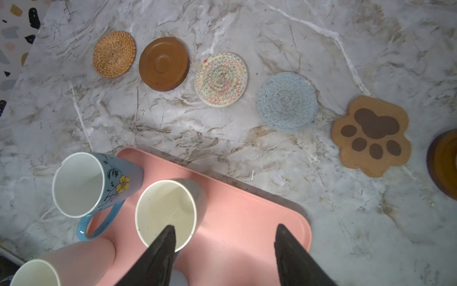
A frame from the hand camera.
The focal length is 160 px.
The width across the light-blue woven round coaster near [288, 106] works out to 10.5 centimetres.
In reality, the brown coaster near [164, 58] is 11.1 centimetres wide.
Side to side, the width of the blue cup is about 11.1 centimetres.
The light-blue woven round coaster near [288, 106] sits 29.2 centimetres from the camera.
Between the brown coaster near [164, 58] and the blue cup, the one more in the foreground is the blue cup.
